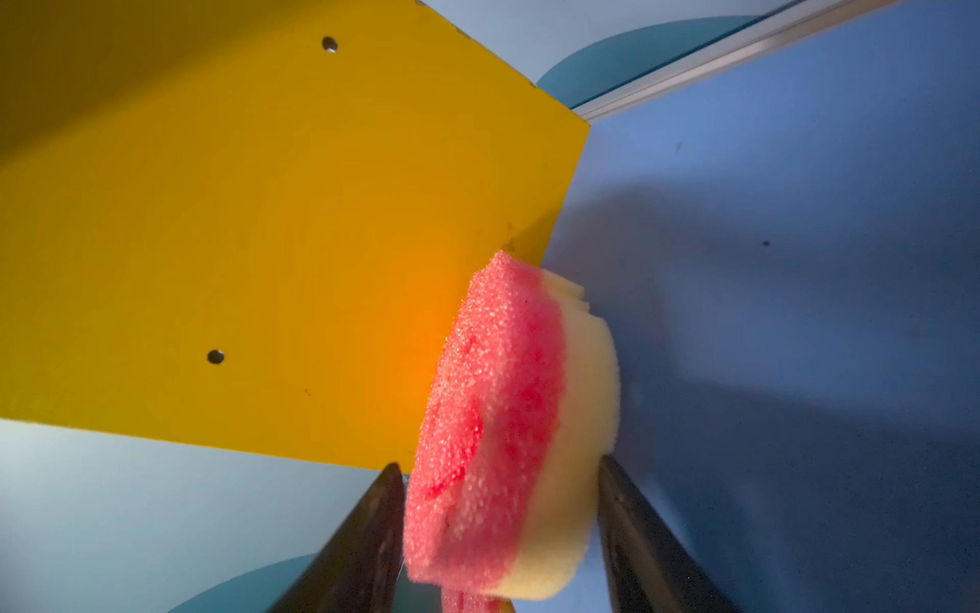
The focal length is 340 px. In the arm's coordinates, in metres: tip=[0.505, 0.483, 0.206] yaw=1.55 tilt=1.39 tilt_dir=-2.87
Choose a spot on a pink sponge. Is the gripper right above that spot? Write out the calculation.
Pink sponge: at (522, 414)
Spot straight below the gripper: (489, 476)
Gap right in the image: about 0.013 m
Gap up in the image: about 0.012 m
Image right, in the arm's axes = (cos(yaw), sin(yaw)) = (cos(1.55), sin(1.55)) = (0.021, 1.000)
Image up, in the arm's axes = (-sin(yaw), cos(yaw)) = (-1.000, 0.021)
Move = gap right * image right + gap up * image up = 0.013 * (0.021, 1.000) + 0.012 * (-1.000, 0.021) = (-0.012, 0.013) m
Target = tip + move = (0.505, 0.483) + (-0.012, 0.013) = (0.493, 0.496) m
Distance to move = sqrt((-0.012)^2 + 0.013^2) = 0.018 m
Lined up (within 0.02 m)? 0.018 < 0.02, so yes
